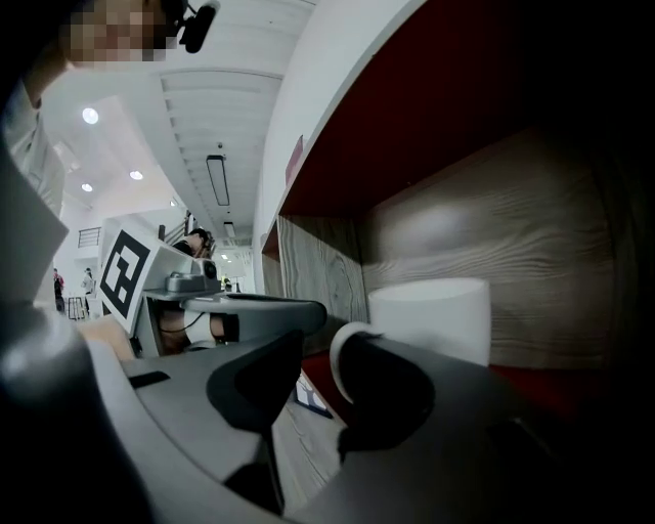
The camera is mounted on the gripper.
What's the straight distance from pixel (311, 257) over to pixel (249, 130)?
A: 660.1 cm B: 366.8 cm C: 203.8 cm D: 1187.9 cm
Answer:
C
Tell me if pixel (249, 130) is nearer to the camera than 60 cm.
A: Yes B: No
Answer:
B
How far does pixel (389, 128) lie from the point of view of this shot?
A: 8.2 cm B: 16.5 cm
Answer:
A
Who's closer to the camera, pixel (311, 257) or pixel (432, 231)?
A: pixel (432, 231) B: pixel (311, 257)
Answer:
A
